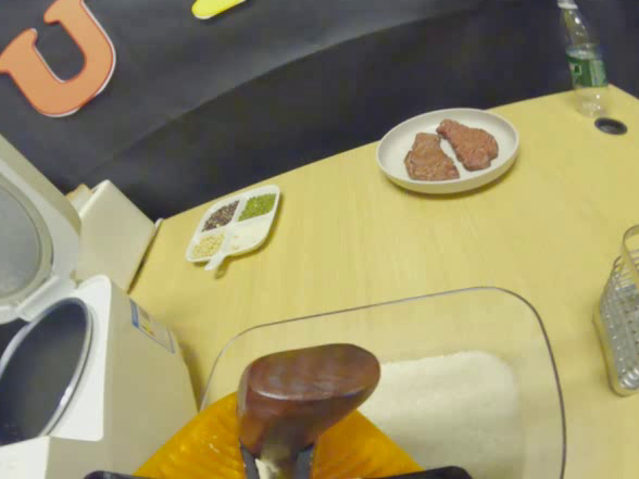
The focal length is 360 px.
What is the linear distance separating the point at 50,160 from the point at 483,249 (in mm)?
895

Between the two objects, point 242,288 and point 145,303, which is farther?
point 145,303

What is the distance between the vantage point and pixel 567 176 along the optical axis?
1.129 feet

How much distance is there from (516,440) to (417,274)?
8.20 inches

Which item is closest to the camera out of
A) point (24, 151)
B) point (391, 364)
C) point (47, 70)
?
point (391, 364)

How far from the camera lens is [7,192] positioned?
212mm

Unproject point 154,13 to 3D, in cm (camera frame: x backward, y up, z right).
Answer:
(-47.9, 50.5, -29.5)

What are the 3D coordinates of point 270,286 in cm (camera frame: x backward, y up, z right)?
(-42.0, -6.5, -6.0)

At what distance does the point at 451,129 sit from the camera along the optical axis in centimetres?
48.7

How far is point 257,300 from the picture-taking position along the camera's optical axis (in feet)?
1.343

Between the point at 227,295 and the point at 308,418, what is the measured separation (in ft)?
1.257

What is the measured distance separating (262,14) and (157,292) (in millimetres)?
592

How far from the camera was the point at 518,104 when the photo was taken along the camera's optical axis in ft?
1.632

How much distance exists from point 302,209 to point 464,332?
0.329m

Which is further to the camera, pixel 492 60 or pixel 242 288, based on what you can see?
pixel 492 60

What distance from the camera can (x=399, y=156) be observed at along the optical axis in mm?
500

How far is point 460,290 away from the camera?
306mm

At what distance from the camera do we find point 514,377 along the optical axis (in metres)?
0.217

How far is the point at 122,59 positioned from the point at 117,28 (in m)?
0.080

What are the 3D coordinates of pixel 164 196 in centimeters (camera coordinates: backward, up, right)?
(-73.5, 11.6, -35.2)

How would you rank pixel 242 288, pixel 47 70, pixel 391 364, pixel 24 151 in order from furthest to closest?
1. pixel 24 151
2. pixel 47 70
3. pixel 242 288
4. pixel 391 364

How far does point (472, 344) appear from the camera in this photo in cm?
25.7
